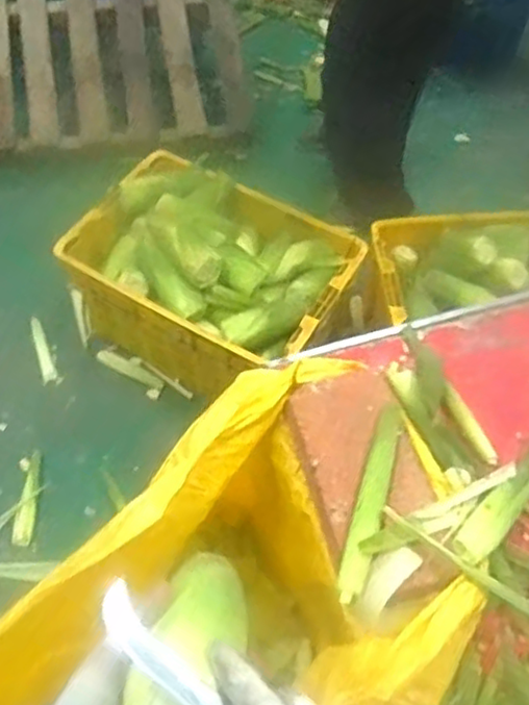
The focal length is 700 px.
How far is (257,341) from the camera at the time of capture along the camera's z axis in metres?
1.381

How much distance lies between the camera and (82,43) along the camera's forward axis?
203.4 centimetres

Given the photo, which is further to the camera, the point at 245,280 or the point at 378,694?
the point at 245,280

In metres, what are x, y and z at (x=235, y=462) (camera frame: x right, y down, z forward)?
(-0.029, 0.113, 0.728)

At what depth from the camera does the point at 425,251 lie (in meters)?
1.543

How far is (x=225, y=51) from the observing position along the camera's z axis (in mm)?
2095

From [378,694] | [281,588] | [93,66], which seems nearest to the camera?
[378,694]

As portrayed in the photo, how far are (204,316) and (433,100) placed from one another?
1149mm

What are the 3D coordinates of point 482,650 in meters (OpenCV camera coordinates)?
(0.198, 0.270, 0.650)

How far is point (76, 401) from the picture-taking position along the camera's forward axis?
5.284ft

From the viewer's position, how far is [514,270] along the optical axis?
1.404 m

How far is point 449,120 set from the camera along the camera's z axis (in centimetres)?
210.4

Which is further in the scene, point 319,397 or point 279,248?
point 279,248

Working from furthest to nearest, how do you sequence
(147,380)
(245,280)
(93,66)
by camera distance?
1. (93,66)
2. (147,380)
3. (245,280)

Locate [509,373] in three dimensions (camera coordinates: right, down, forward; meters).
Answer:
(0.287, 0.024, 0.822)

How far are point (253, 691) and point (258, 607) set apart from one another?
26.14 inches

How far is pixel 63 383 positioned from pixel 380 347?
3.320 feet

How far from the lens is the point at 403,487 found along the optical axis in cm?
68.8

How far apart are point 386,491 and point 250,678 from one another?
1.052 feet

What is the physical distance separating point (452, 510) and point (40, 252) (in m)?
1.394

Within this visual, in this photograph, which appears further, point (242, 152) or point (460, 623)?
point (242, 152)

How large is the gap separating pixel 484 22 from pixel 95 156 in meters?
1.320

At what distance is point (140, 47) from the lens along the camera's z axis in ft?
6.642
